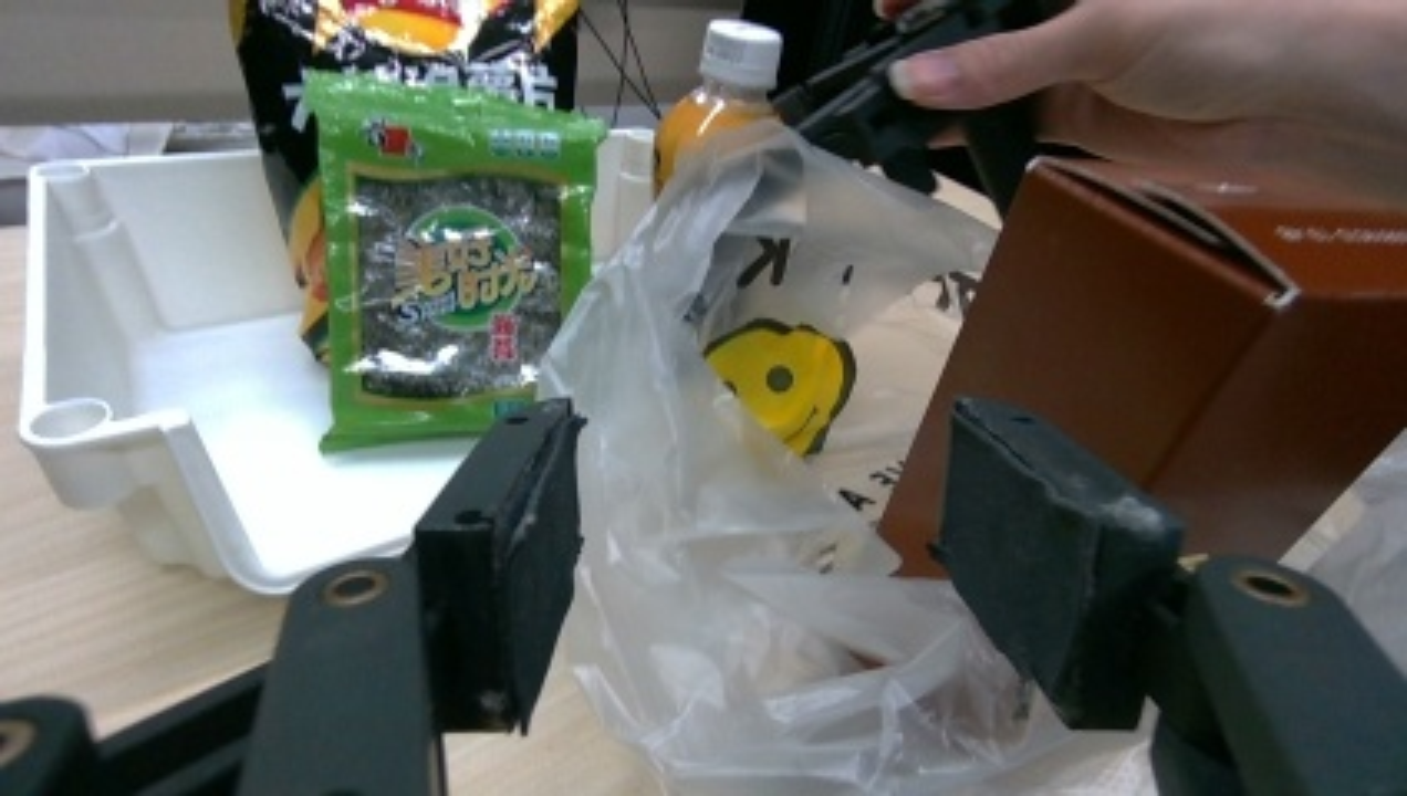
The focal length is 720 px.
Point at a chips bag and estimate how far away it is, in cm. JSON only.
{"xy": [456, 167], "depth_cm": 28.4}
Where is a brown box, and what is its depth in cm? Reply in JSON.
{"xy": [1186, 323], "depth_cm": 9.9}
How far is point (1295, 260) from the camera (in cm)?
9.3
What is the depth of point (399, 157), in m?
0.276
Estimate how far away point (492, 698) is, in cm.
7.3
